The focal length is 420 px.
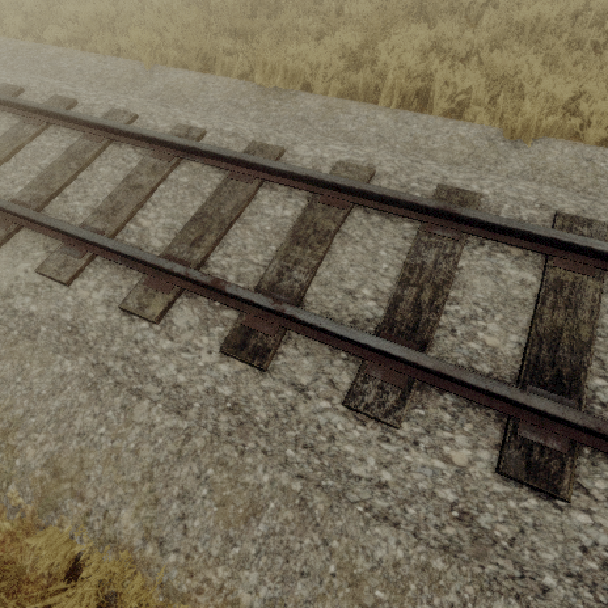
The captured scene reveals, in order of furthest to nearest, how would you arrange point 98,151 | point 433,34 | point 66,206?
point 433,34, point 98,151, point 66,206

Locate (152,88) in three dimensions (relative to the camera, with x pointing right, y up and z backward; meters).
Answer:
(-2.23, 3.16, -6.03)

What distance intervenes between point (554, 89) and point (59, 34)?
853 centimetres

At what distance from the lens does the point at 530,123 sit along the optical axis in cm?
470

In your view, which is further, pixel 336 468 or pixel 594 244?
pixel 594 244

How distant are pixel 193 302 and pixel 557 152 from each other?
165 inches

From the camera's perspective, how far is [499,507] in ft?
8.95

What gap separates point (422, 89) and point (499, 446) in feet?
16.4

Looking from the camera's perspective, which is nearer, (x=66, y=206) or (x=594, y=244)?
(x=594, y=244)

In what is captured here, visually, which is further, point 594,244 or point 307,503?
point 594,244

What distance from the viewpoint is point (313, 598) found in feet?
8.66

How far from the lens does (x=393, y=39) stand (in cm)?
613

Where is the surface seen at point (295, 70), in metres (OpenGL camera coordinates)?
(-0.13, 3.32, -5.92)

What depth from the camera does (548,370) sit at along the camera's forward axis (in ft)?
10.3

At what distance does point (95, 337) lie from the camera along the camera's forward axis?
363 centimetres

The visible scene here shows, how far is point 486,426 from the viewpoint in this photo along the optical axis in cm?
299

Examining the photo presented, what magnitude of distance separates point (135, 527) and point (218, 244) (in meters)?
2.48

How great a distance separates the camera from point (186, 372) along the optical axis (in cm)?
338

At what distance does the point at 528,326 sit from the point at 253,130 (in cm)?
372

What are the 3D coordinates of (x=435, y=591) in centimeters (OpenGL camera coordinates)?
(80, -176, -262)

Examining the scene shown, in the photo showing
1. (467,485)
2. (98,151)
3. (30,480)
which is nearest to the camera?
(467,485)

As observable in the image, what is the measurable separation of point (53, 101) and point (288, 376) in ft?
17.5

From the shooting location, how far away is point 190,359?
11.2 feet
